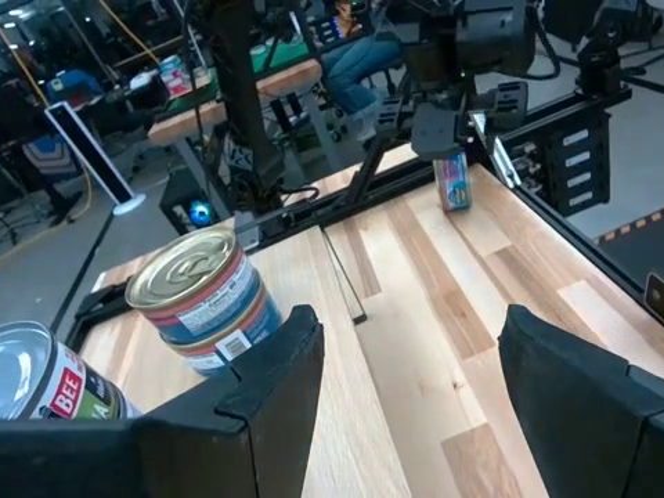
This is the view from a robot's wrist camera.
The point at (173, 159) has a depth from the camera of 417.0 cm.
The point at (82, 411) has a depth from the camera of 14.1 cm.
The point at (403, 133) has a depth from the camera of 55.3 cm.
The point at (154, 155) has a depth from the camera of 429.6 cm.
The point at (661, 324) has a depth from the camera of 38.2 cm.
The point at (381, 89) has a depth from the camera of 278.6 cm.
